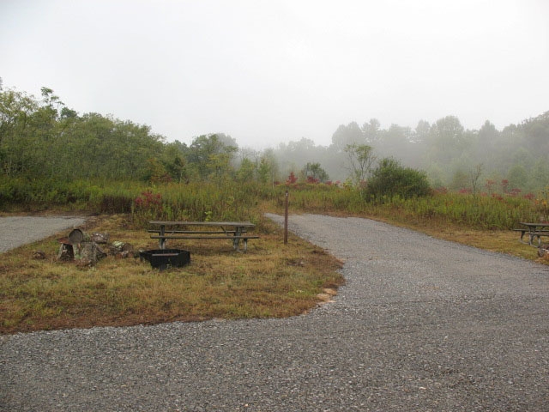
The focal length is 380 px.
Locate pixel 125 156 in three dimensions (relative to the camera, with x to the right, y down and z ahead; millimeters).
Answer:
(-6650, -2204, 16812)

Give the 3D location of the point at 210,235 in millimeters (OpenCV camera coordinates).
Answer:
(-1507, 698, 8875)

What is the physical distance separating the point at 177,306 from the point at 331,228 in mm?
8028

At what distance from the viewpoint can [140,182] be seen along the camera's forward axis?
16328 millimetres

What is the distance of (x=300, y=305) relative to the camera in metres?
4.05

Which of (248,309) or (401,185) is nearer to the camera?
(248,309)

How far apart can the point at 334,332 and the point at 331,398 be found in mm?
1114

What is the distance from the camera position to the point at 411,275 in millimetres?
5996

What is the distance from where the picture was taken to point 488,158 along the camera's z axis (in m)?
58.8

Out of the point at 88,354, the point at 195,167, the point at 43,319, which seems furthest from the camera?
the point at 195,167

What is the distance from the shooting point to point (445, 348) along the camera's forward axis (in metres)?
3.05

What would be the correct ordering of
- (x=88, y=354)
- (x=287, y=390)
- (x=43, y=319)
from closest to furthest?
(x=287, y=390)
(x=88, y=354)
(x=43, y=319)

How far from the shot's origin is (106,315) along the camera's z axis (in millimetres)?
3592

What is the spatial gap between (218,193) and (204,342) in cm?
994

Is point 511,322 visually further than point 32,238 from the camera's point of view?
No

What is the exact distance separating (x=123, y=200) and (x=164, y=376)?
1032 cm

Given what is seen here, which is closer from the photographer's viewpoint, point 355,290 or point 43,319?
point 43,319

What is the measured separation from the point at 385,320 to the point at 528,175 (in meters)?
43.5

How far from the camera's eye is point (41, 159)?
47.3 ft

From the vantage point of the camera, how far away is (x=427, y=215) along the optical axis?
1341cm

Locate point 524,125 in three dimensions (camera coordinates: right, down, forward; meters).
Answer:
(43.12, -13.83, 64.88)

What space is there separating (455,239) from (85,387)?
10097mm

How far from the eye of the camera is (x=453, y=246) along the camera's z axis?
9273 mm
